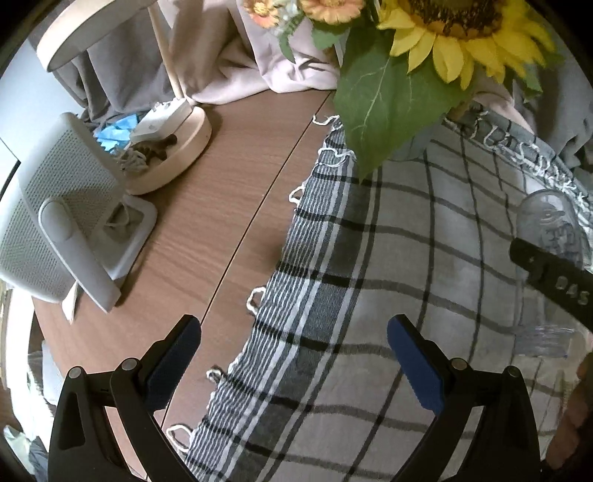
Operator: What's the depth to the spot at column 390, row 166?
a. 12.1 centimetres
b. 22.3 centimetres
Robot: b
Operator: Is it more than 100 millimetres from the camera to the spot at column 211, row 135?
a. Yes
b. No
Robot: a
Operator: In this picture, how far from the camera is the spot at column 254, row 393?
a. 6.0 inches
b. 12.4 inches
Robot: a
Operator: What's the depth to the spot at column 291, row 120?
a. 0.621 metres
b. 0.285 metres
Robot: b
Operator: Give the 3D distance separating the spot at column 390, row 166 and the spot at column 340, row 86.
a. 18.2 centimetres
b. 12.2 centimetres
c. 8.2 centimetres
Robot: b
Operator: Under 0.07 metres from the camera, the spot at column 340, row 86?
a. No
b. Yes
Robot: a
